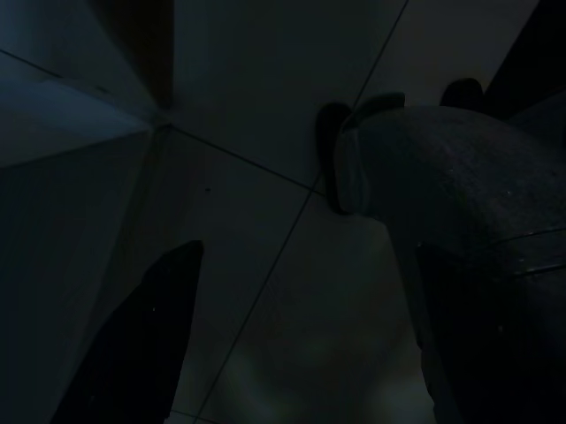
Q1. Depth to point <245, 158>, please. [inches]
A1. Approximately 23.1 in.

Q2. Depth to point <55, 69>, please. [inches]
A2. Approximately 20.5 in.

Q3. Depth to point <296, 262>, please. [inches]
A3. Approximately 24.8 in.

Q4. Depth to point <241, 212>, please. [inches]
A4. Approximately 24.0 in.

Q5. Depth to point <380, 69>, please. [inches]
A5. Approximately 21.6 in.

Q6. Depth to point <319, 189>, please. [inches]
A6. Approximately 23.3 in.

